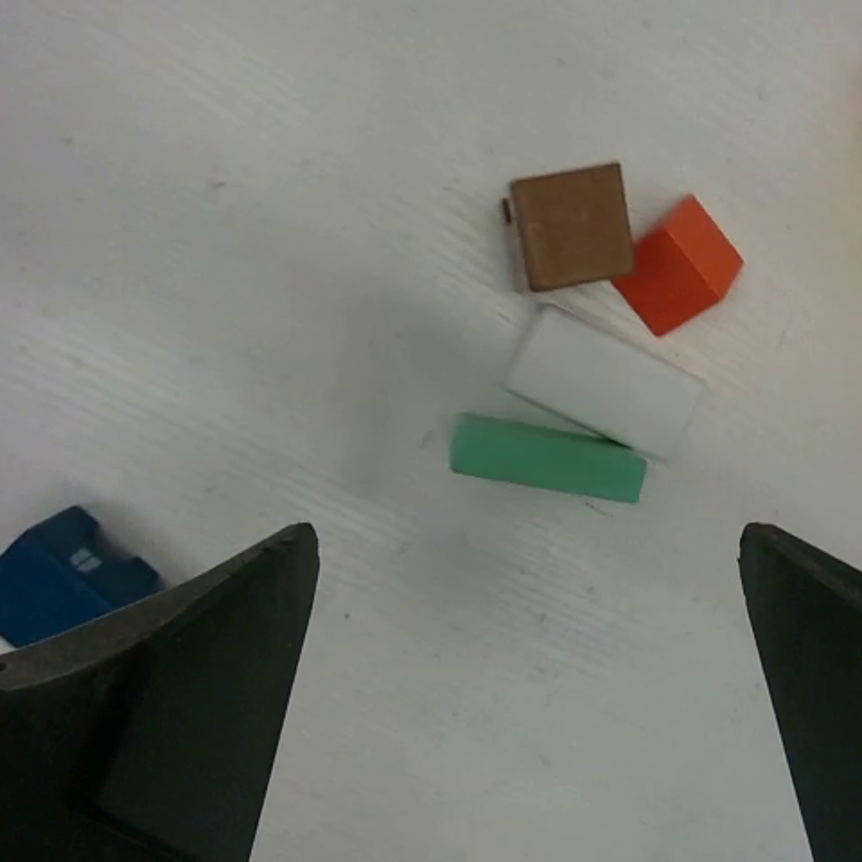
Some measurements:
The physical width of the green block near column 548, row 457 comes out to 19 mm.
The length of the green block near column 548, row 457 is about 59 mm.
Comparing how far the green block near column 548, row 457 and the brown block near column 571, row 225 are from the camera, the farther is the green block.
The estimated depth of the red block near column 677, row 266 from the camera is 217 mm.
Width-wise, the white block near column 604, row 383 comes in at 29 mm.
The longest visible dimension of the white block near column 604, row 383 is 61 mm.
